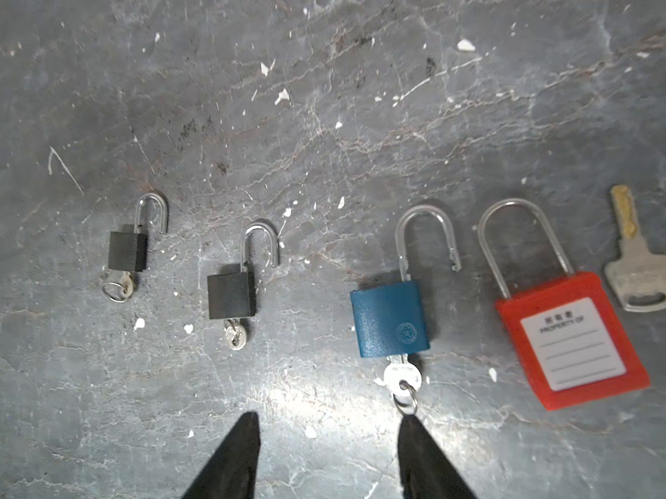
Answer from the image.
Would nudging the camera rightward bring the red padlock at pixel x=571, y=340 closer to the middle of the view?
yes
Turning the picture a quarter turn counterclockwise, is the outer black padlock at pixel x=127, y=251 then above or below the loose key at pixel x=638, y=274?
below
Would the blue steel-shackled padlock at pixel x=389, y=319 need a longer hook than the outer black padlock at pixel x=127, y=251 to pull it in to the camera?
no
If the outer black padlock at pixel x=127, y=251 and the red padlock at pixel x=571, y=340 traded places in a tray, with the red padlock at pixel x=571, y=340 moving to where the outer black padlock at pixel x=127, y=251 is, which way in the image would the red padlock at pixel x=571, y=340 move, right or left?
left
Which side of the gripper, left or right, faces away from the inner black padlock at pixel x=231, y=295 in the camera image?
right
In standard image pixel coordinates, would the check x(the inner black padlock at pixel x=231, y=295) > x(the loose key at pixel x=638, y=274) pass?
no
